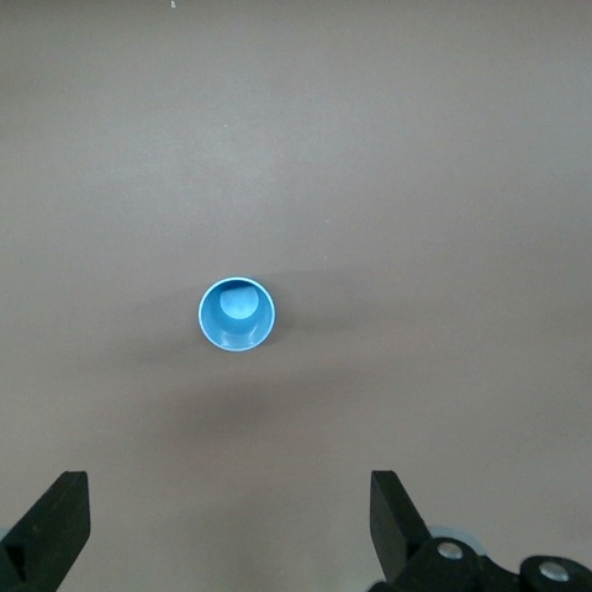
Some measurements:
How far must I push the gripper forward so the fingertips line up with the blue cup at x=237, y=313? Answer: 42.1 cm in the pointing direction.
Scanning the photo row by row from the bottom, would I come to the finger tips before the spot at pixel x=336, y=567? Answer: No.
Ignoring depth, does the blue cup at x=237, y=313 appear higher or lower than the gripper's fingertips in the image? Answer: The blue cup at x=237, y=313 is higher in the image.
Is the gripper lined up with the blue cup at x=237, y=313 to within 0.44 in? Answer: no
